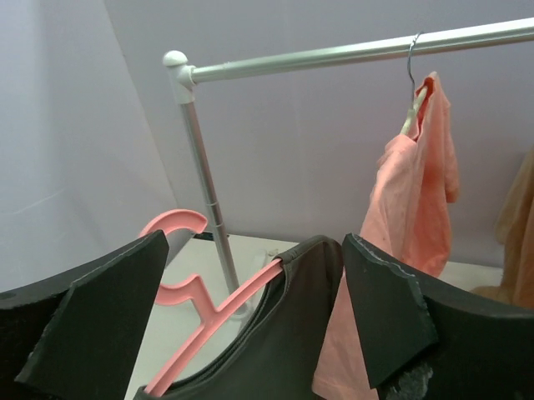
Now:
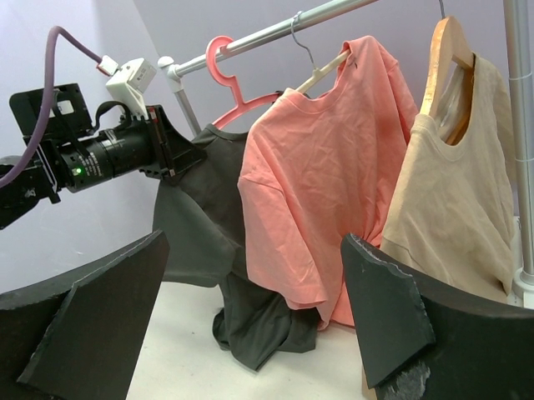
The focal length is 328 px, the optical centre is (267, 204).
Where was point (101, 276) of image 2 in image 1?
on the gripper
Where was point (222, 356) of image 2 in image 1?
out of view
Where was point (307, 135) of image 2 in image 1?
[398, 194]
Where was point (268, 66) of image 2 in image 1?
[274, 80]
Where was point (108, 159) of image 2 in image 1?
moved
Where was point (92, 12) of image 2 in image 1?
out of view
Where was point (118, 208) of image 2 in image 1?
[50, 247]
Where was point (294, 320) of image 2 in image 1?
out of view
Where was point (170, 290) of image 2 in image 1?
hidden
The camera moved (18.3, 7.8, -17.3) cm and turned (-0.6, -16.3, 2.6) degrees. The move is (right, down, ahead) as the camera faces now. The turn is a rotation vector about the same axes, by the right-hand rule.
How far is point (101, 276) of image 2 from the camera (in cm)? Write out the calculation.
Match in image 1: it moves with the camera, so can't triangulate
Depth ≈ 9.4 cm
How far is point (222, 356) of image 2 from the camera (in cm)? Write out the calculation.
Match in image 1: out of view, so can't triangulate
Depth ≈ 65.0 cm
